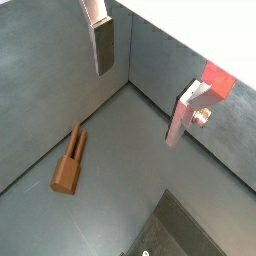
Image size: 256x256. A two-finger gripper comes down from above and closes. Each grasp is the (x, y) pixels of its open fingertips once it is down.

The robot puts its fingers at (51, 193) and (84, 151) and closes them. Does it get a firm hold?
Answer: No

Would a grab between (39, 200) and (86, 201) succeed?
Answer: No

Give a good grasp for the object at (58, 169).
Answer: [[51, 162], [90, 168]]

